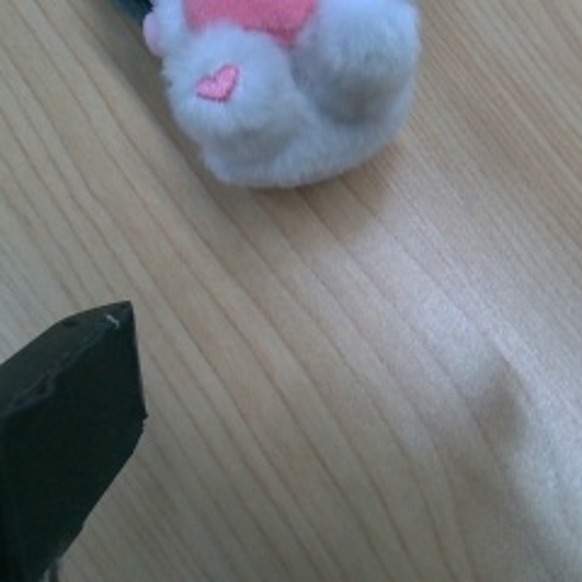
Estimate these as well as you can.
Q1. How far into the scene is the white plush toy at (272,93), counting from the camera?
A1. I'd estimate 9.9 cm.

